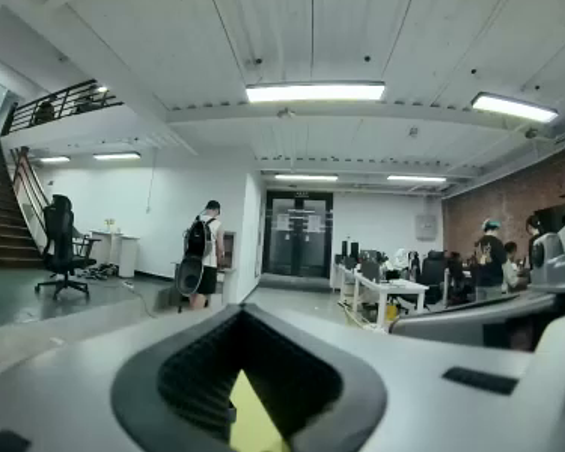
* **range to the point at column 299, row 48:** 162 cm.
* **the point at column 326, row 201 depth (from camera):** 537 cm.
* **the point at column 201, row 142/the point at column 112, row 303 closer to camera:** The point at column 112, row 303.
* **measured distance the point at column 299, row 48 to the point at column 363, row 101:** 111 cm.
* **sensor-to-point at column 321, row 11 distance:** 123 cm.
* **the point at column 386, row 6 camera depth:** 114 cm.
